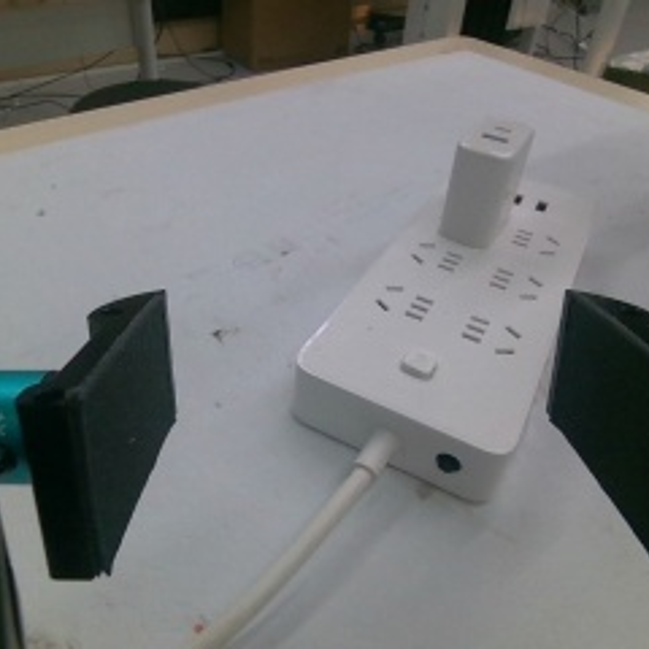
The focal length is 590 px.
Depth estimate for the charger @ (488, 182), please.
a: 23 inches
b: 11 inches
b: 11 inches
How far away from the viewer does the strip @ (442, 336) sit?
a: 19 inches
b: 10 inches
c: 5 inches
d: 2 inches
b: 10 inches
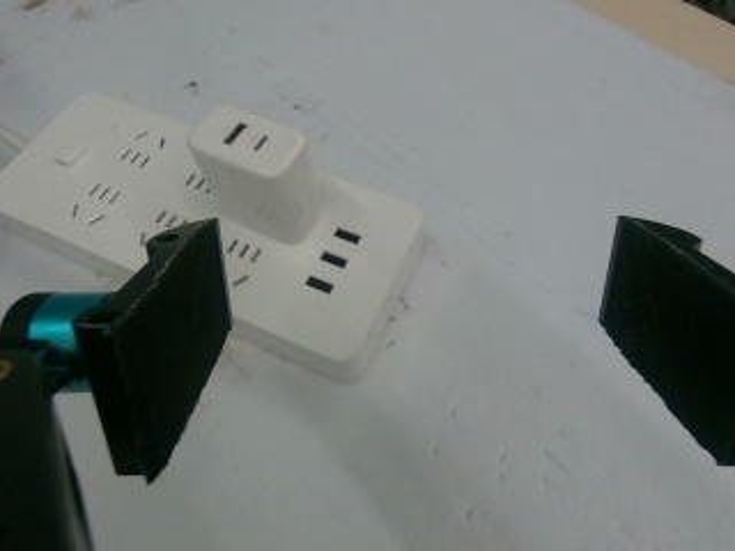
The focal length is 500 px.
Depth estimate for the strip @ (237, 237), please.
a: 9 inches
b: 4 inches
a: 9 inches
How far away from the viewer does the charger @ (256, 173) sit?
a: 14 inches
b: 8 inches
b: 8 inches
